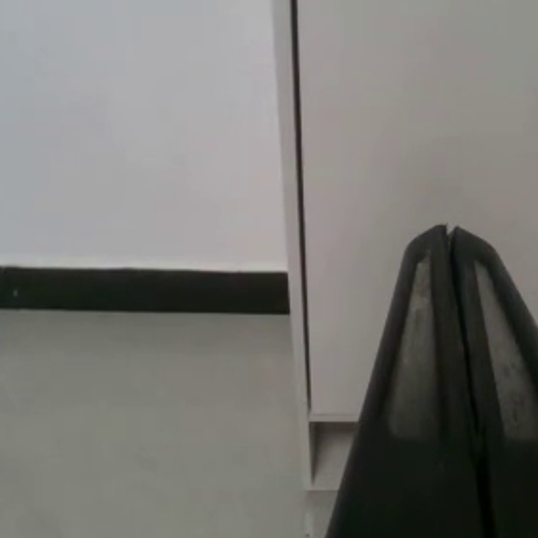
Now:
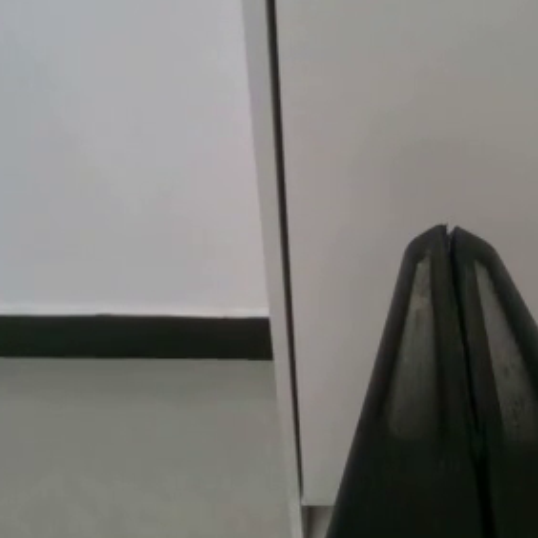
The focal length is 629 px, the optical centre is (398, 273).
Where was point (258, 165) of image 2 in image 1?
[287, 84]
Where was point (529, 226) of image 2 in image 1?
[508, 143]
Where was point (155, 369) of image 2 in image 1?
[174, 320]
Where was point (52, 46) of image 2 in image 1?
[90, 14]
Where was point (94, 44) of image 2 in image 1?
[127, 12]
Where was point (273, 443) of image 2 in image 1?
[284, 384]
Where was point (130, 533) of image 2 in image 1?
[155, 460]
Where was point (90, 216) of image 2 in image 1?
[118, 173]
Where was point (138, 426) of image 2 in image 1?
[159, 369]
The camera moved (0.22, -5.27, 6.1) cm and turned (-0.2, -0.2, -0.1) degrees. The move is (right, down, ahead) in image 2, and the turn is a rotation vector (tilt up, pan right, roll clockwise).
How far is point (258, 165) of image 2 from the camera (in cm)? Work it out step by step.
In image 1: (287, 84)
Lens distortion: small
Corrected for the turn = (287, 84) rotated by (0.2, 0.2, 0.1) degrees = (289, 82)
Shift in y = 82 - 165 = -83 px
Pixels from centre = 82 - 273 = -191 px
Depth = (focal length * move down - pixels from centre * move ahead) / shift = (629 * (-5.27) - (-191) * 6.1) / (-83) = (-3314.83 - (-1165.1)) / (-83) = -2149.73 / (-83) = 25.9 cm
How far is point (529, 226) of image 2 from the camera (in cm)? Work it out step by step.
In image 1: (508, 143)
Lens distortion: small
Corrected for the turn = (508, 143) rotated by (0.2, 0.2, 0.1) degrees = (511, 141)
Shift in y = 141 - 226 = -85 px
Pixels from centre = 141 - 273 = -132 px
Depth = (focal length * move down - pixels from centre * move ahead) / shift = (629 * (-5.27) - (-132) * 6.1) / (-85) = (-3314.83 - (-805.2)) / (-85) = -2509.63 / (-85) = 29.5 cm
